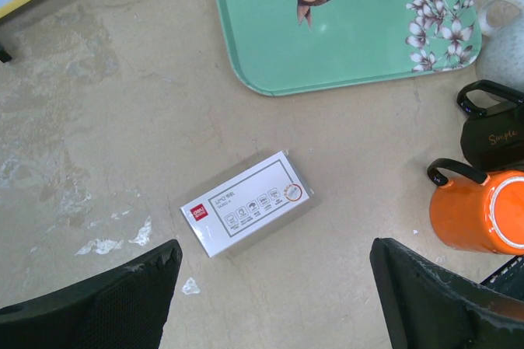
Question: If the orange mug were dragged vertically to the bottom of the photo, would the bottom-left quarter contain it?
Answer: no

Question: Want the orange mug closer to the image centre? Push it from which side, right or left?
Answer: right

